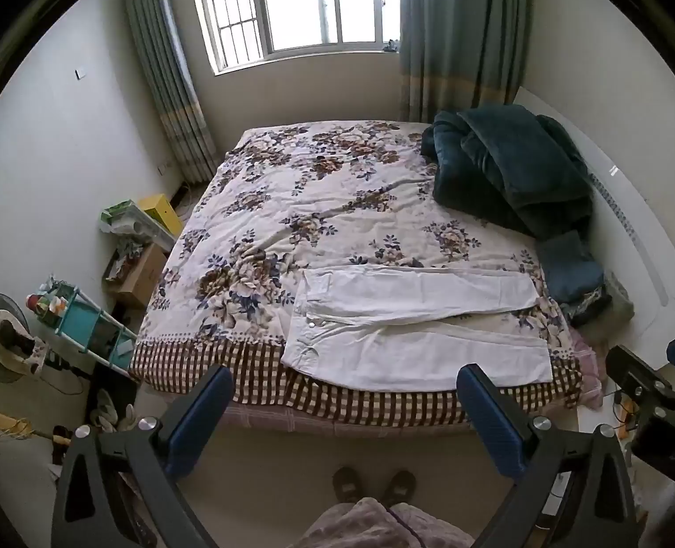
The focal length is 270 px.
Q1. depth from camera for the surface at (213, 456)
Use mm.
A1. 969

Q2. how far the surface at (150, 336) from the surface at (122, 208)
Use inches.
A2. 39.3

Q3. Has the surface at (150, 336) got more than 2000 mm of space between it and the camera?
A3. nope

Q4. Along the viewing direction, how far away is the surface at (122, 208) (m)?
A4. 1.274

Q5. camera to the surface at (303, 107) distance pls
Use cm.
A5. 181.7

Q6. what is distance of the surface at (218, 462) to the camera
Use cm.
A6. 95.2

